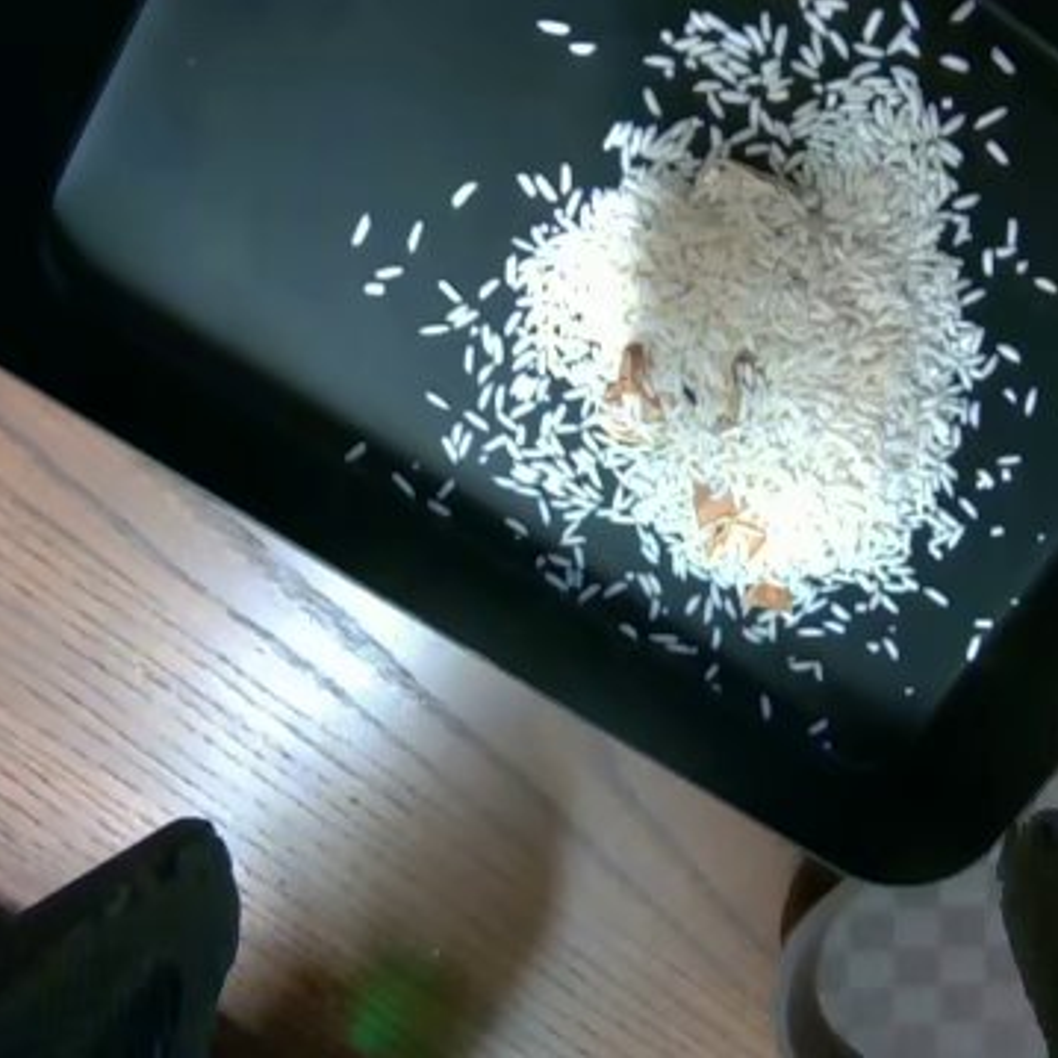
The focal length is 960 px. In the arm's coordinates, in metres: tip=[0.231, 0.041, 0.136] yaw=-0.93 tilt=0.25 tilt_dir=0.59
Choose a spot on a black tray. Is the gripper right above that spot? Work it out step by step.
Black tray: at (16, 175)
Where the gripper would land: (600, 543)
Gap right in the picture ≈ -0.129 m
Gap up in the picture ≈ 0.084 m
Picture right, in the arm's axes = (cos(yaw), sin(yaw)) = (cos(-0.93), sin(-0.93)) = (0.598, -0.802)
Picture up, in the arm's axes = (-sin(yaw), cos(yaw)) = (0.802, 0.598)
Move = gap right · picture right + gap up · picture up = -0.129 · (0.598, -0.802) + 0.084 · (0.802, 0.598) = (-0.010, 0.154) m
Goal = tip + move = (0.231, 0.041) + (-0.010, 0.154) = (0.221, 0.195) m
Distance to move = √((-0.010)² + 0.154²) = 0.154 m
Lined up (within 0.02 m)? 0.154 ≥ 0.02, so no
